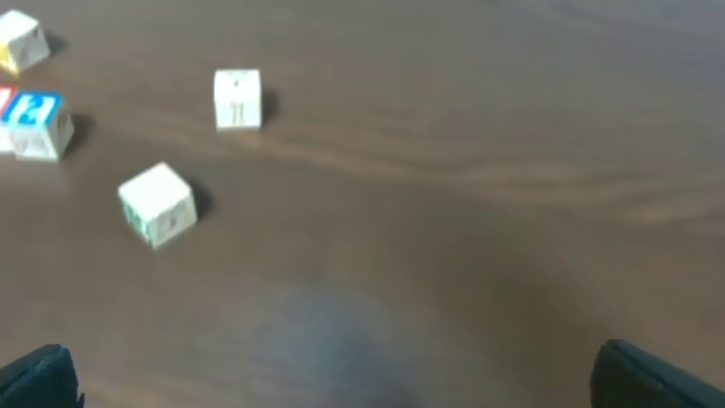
Input: Not the pixel distance, the real one: how far is the surface at x=396, y=312 from the surface at x=578, y=204? (in mm)
Output: Approximately 154 millimeters.
Input: For my depth test, please say which of the surface at x=311, y=226 and the surface at x=414, y=377 is the farther object.
Output: The surface at x=311, y=226, by depth.
Input: What's the range from the camera to the surface at x=396, y=312? (in mm)
Output: It's about 292 millimeters away.
Input: As seen in the photo, which lies farther from the camera: the surface at x=202, y=340 or the surface at x=295, y=217?
Output: The farther one is the surface at x=295, y=217.
Input: Estimate how far the surface at x=414, y=377 lies from the surface at x=295, y=217 in the physical scene. (in mm)
Output: About 117 millimeters apart.
Input: From this vantage point, how far off is the surface at x=133, y=123? (in mm)
Output: I'd estimate 357 millimeters.
Input: How far away does the surface at x=578, y=204 sit from the point where this was shot? (in mm)
Output: I'd say 361 millimeters.
